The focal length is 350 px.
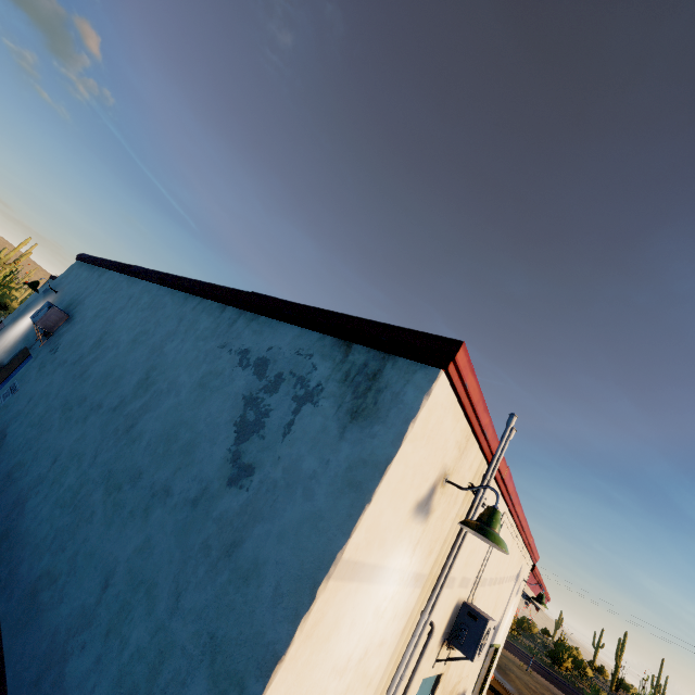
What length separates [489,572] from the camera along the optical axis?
604cm

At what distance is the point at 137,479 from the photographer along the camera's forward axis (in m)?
3.74

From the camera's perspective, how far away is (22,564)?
3.77 meters

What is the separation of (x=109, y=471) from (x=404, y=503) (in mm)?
3445

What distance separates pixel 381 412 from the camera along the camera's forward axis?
287cm

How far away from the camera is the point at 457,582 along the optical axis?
4.68 meters

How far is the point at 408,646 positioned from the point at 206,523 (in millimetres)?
2437

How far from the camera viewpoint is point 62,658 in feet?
9.35

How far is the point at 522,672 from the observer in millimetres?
21766

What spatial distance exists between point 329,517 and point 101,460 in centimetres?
333

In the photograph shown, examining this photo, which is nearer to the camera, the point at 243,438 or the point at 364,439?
the point at 364,439

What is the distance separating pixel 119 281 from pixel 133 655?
25.1ft

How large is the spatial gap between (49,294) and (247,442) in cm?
1098

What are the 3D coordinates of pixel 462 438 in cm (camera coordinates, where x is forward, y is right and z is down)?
(353, 116, 92)

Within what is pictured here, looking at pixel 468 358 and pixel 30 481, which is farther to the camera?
pixel 30 481

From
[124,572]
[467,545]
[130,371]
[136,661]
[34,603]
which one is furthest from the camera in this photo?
[130,371]

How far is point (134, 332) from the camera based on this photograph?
6035 mm

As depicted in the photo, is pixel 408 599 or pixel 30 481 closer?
pixel 408 599

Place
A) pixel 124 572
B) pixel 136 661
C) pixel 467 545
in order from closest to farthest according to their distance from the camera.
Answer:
pixel 136 661, pixel 124 572, pixel 467 545

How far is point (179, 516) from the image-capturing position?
125 inches

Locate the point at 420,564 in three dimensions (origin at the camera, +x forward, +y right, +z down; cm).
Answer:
(350, 74, 218)

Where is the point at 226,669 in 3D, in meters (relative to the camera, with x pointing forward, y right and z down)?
(2.25, -0.79, 2.09)

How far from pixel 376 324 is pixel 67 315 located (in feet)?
27.2
